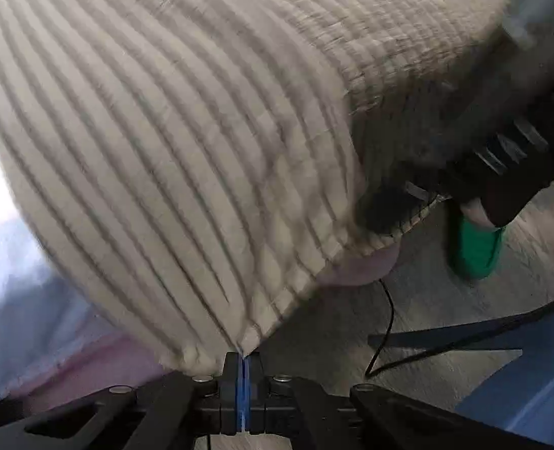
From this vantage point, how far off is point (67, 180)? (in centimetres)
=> 14.8 cm.
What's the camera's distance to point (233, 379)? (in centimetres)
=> 10.9 cm.
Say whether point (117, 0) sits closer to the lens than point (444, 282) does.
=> Yep.
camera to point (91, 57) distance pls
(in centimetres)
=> 16.9 cm.
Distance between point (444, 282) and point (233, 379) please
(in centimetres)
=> 88.9 cm.
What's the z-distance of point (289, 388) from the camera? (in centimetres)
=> 10.2 cm.
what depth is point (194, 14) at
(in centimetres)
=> 18.9 cm.
